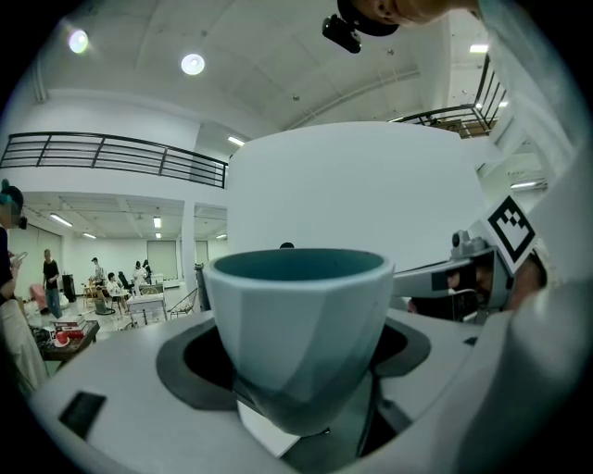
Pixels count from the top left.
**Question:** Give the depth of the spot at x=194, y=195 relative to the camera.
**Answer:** About 8.2 feet.

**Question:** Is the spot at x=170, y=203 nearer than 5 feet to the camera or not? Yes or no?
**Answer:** No.

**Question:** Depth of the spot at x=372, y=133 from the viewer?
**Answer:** About 3.9 feet.

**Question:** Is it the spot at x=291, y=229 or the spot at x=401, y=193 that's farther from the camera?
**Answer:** The spot at x=291, y=229.

